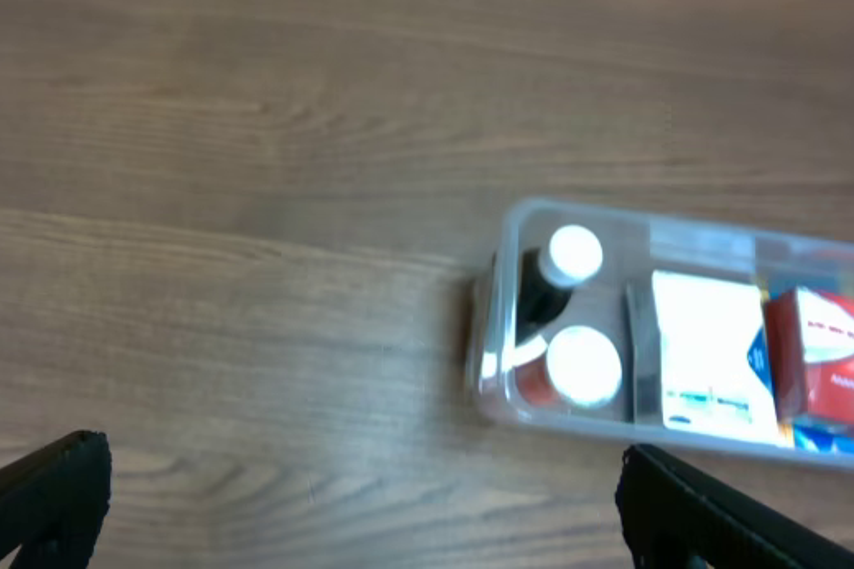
Relative to the gripper, is the dark white-capped bottle at pixel x=563, y=263 on the left? Reply YES or NO. -> NO
Advance the TCP 44 centimetres along its approach direction: would it remain short of the dark white-capped bottle at pixel x=563, y=263? Reply YES or NO. -> NO
How far does the TCP still need to travel forward to reach the level of the red box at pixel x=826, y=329, in centimeters? Roughly is fine. -> roughly 23 centimetres
Whether the red box is to the gripper's right. Reply YES or NO. -> YES
